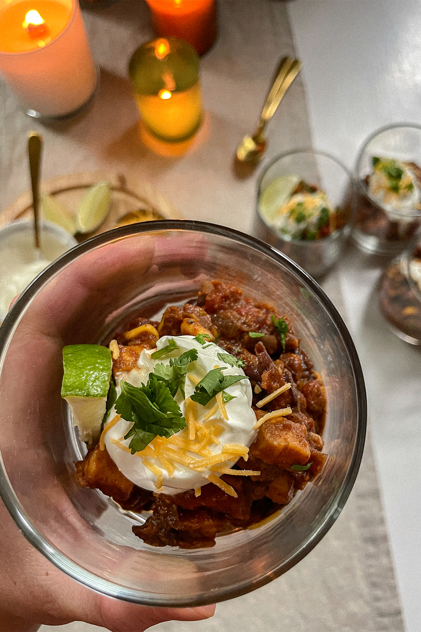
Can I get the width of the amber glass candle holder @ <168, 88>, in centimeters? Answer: 4.9 centimeters.
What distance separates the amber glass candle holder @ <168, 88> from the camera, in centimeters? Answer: 58.4 centimeters.
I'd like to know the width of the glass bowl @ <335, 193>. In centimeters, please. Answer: 7.3 centimeters.
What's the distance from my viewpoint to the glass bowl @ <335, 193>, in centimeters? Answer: 61.7 centimeters.
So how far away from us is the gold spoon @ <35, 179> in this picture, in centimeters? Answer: 56.2 centimeters.
